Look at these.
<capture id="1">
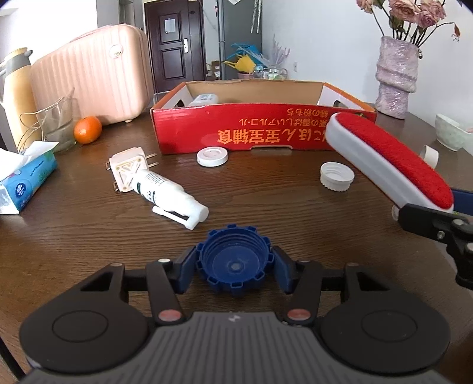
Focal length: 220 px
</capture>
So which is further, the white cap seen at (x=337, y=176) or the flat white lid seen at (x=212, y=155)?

the flat white lid

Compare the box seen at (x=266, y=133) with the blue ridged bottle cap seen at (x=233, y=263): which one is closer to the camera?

the blue ridged bottle cap

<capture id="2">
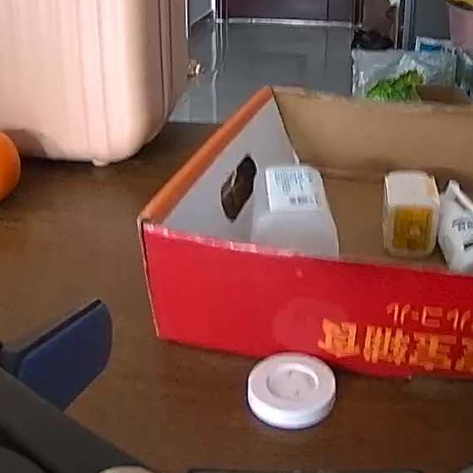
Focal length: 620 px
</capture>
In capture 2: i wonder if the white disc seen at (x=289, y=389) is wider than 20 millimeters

yes

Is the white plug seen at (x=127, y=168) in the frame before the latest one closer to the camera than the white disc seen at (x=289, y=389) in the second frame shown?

yes

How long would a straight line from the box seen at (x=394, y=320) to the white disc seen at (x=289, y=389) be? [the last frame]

57 millimeters

